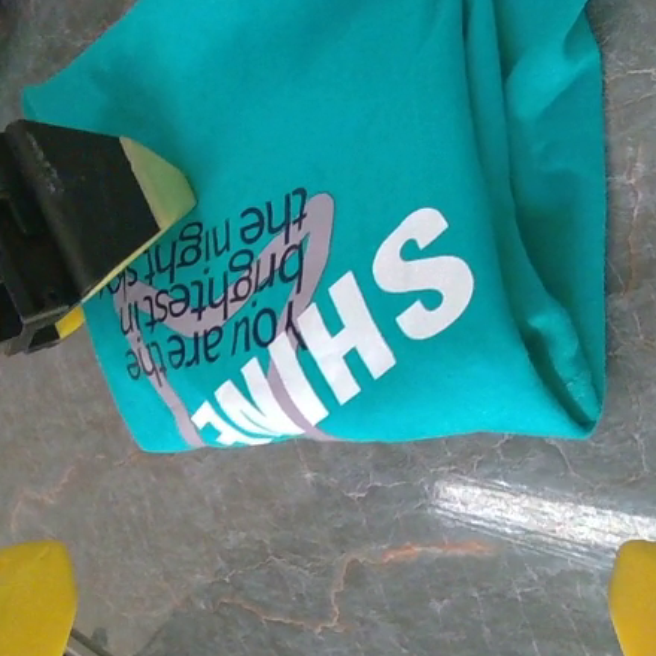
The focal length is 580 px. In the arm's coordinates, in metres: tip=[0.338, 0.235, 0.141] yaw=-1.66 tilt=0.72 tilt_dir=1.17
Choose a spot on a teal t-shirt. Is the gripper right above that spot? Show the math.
Teal t-shirt: at (382, 269)
Where the gripper would land: (540, 421)
Offset right in the picture ≈ -0.044 m
Offset up in the picture ≈ 0.038 m
Picture right, in the arm's axes = (cos(yaw), sin(yaw)) = (cos(-1.66), sin(-1.66)) = (-0.089, -0.996)
Picture up, in the arm's axes = (-sin(yaw), cos(yaw)) = (0.996, -0.089)
Move = offset right · picture right + offset up · picture up = -0.044 · (-0.089, -0.996) + 0.038 · (0.996, -0.089) = (0.042, 0.040) m
Goal = tip + move = (0.338, 0.235) + (0.042, 0.040) = (0.380, 0.275) m
Length of the move = √(0.042² + 0.040²) = 0.058 m
Lined up (within 0.02 m)? 0.058 ≥ 0.02, so no
